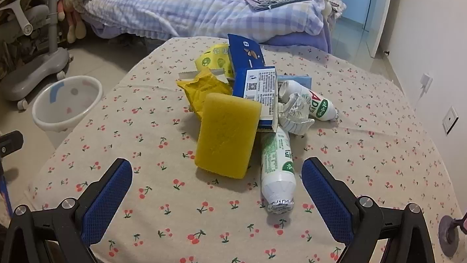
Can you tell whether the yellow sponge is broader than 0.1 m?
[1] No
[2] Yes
[1] No
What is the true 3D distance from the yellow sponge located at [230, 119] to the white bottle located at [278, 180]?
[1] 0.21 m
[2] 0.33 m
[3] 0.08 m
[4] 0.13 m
[3] 0.08 m
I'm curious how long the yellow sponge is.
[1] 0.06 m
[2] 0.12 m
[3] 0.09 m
[3] 0.09 m
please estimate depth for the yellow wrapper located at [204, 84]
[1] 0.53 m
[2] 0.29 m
[2] 0.29 m
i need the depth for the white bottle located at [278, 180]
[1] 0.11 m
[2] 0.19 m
[2] 0.19 m
